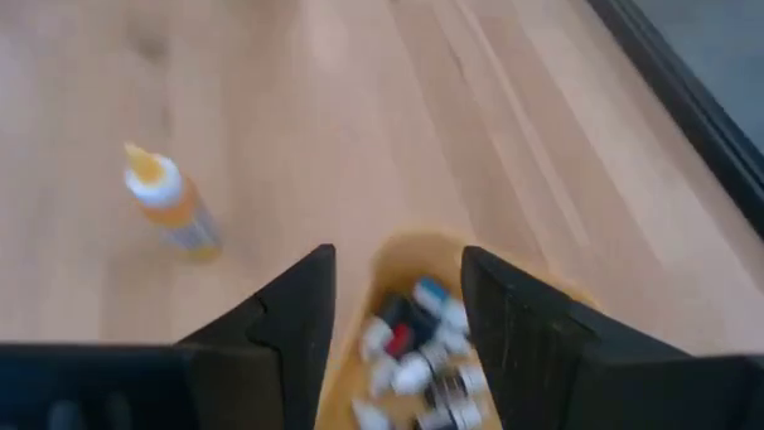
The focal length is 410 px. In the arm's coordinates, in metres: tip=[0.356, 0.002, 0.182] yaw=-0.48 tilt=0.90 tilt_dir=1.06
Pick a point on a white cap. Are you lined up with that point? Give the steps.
White cap: pixel (364, 409)
Going straight down, the gripper lands at: (362, 375)
Error right in the picture: about 0.001 m
Error up in the picture: about -0.020 m
Picture right, in the arm's axes = (cos(yaw), sin(yaw)) = (cos(-0.48), sin(-0.48)) = (0.887, -0.462)
Picture up, in the arm's axes = (-sin(yaw), cos(yaw)) = (0.462, 0.887)
Move = error right * picture right + error up * picture up = 0.001 * (0.887, -0.462) + (-0.020) * (0.462, 0.887) = (-0.008, -0.018) m
Goal = tip + move = (0.356, 0.002) + (-0.008, -0.018) = (0.348, -0.016) m
Distance to move = sqrt((-0.008)^2 + (-0.018)^2) = 0.01970 m
Lined up (within 0.02 m)? 0.01970 < 0.02, so yes
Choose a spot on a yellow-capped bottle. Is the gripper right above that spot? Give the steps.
Yellow-capped bottle: pixel (163, 189)
Going straight down, the gripper lands at: (362, 375)
Error right in the picture: about -0.119 m
Error up in the picture: about 0.085 m
Picture right, in the arm's axes = (cos(yaw), sin(yaw)) = (cos(-0.48), sin(-0.48)) = (0.887, -0.462)
Picture up, in the arm's axes = (-sin(yaw), cos(yaw)) = (0.462, 0.887)
Move = error right * picture right + error up * picture up = -0.119 * (0.887, -0.462) + 0.085 * (0.462, 0.887) = (-0.066, 0.130) m
Goal = tip + move = (0.356, 0.002) + (-0.066, 0.130) = (0.290, 0.132) m
Distance to move = sqrt((-0.066)^2 + 0.130^2) = 0.146 m
Lined up (within 0.02 m)? 0.146 >= 0.02, so no
